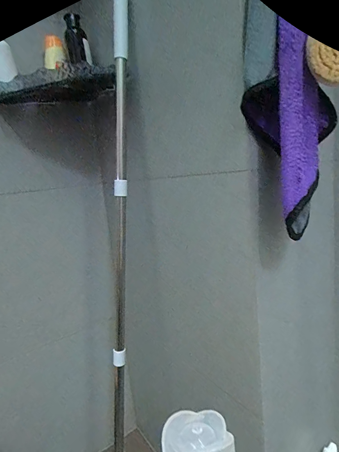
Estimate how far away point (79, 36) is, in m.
0.628
